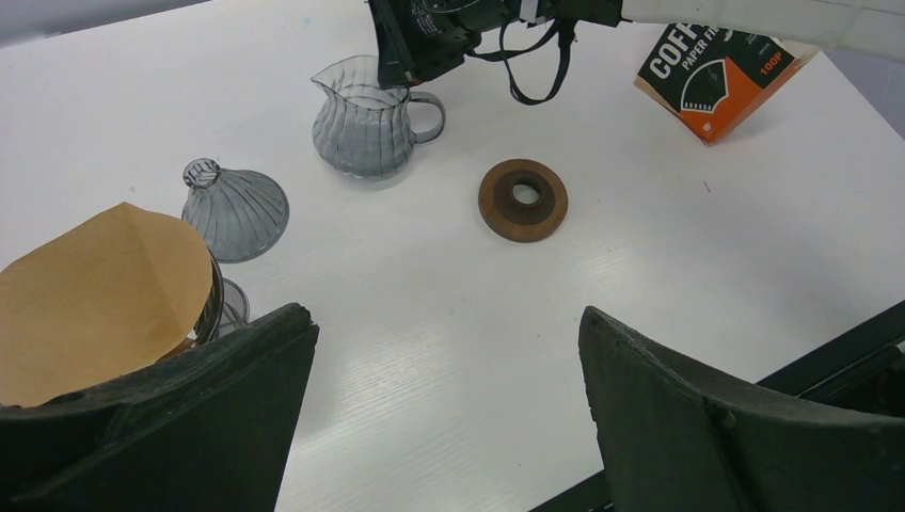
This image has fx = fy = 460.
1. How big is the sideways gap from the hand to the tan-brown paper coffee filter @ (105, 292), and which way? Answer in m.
left by 0.195
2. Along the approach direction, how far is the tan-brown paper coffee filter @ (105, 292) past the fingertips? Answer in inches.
2.6
